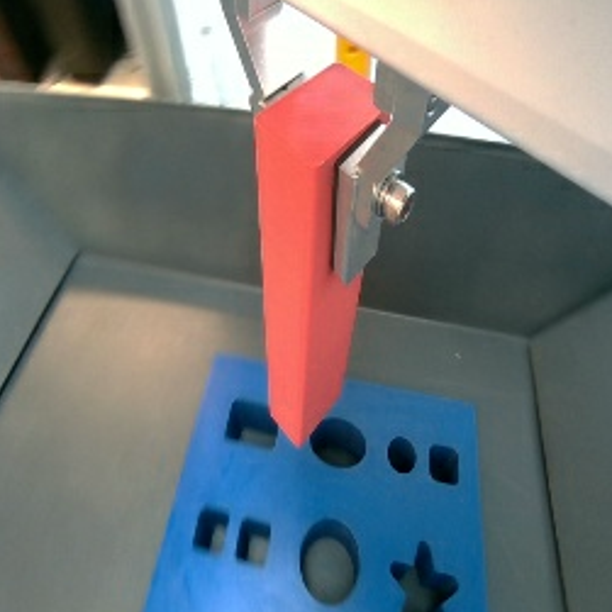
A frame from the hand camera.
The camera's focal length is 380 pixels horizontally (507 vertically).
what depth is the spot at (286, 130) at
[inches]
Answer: Depth: 4.4 in.
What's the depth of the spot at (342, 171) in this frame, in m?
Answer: The depth is 0.111 m.
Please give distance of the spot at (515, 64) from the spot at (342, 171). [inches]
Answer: That's roughly 2.1 in.
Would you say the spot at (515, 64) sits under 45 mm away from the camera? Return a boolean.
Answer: False
